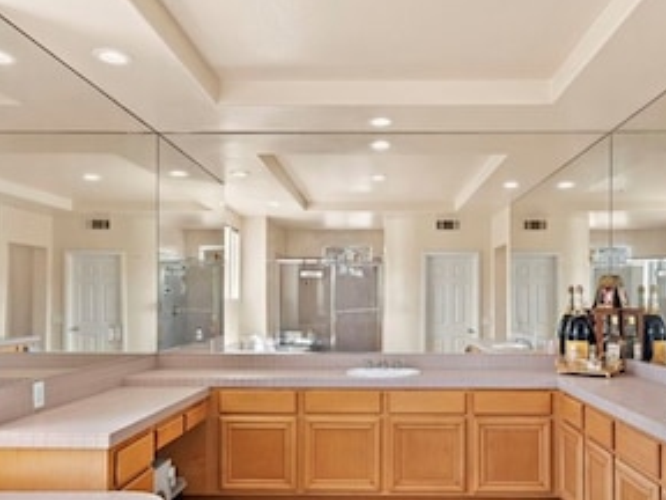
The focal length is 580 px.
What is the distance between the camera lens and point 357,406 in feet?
11.5

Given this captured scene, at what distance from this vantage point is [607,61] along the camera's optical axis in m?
2.63

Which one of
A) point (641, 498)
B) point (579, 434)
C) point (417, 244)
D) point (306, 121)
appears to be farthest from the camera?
point (417, 244)

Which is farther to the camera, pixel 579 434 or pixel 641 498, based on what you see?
pixel 579 434

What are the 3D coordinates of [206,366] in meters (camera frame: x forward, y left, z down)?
(4.05, 0.86, 0.84)

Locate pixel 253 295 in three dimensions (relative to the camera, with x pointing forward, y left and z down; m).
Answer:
(4.88, 0.64, 0.40)

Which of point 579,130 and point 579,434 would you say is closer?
point 579,434

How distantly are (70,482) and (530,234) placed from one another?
3.50 meters

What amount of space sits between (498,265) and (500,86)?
1.80 meters

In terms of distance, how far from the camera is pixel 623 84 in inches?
113

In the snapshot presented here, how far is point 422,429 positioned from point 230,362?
4.74ft

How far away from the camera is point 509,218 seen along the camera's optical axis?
15.4 feet

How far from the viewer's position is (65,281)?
304 cm

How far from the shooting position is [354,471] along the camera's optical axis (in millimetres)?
3460

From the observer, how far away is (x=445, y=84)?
3.26 m

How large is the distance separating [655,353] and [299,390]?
2.14 meters

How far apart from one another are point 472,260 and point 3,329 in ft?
11.7

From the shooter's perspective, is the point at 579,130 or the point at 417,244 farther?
the point at 417,244

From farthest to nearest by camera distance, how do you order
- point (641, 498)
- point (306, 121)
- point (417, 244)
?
point (417, 244), point (306, 121), point (641, 498)

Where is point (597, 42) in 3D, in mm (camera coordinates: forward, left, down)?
(2558, -1176, -897)

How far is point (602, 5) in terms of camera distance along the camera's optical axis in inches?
96.5

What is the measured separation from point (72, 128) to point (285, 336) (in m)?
2.30

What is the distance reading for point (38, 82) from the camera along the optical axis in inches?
110
